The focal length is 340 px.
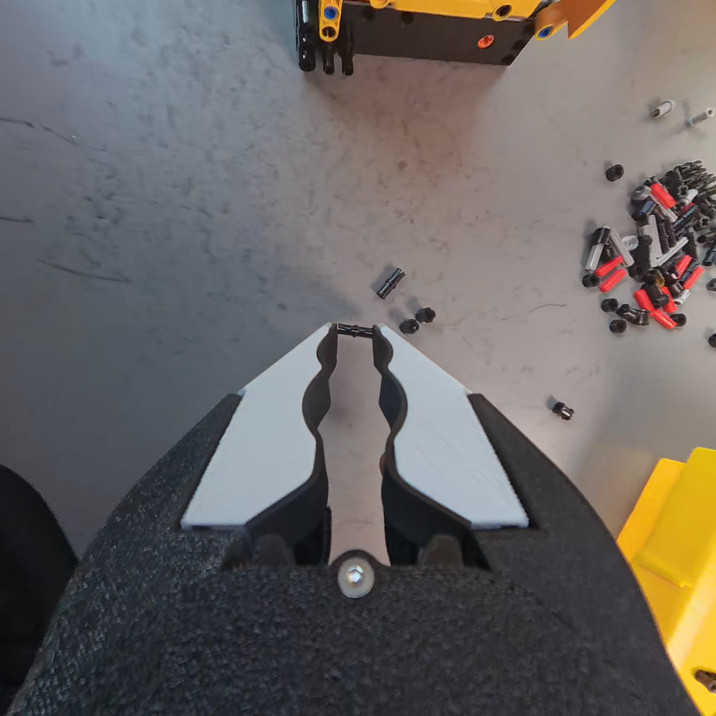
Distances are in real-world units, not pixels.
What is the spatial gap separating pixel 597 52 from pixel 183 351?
10.18 inches

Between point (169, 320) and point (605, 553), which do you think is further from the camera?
point (169, 320)

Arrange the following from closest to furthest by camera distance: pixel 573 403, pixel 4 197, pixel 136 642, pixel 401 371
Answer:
pixel 136 642, pixel 401 371, pixel 4 197, pixel 573 403

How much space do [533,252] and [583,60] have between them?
10.2cm

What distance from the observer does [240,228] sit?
0.492 feet

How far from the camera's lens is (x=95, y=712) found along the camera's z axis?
0.039 m

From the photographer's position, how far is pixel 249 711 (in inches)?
1.54

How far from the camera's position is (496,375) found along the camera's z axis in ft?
0.583

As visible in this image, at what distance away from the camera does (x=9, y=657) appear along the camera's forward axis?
0.126 m

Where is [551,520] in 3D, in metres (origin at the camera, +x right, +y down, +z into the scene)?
(0.037, 0.031, 0.063)

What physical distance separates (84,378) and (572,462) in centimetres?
24.8

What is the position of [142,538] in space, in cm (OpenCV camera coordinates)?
(-3.9, 3.2, 6.0)

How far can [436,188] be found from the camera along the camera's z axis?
0.165 meters

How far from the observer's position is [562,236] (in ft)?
0.589

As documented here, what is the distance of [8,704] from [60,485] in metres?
0.079

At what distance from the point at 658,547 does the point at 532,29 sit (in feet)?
0.805

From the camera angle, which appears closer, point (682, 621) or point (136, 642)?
point (136, 642)

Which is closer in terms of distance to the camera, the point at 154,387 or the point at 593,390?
the point at 154,387

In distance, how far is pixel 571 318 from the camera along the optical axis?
184mm

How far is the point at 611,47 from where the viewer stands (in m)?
0.177

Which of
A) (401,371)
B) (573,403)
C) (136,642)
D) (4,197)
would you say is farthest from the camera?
(573,403)

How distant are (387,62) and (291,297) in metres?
0.119

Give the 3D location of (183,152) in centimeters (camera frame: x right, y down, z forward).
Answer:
(-7.5, -8.8, 14.4)
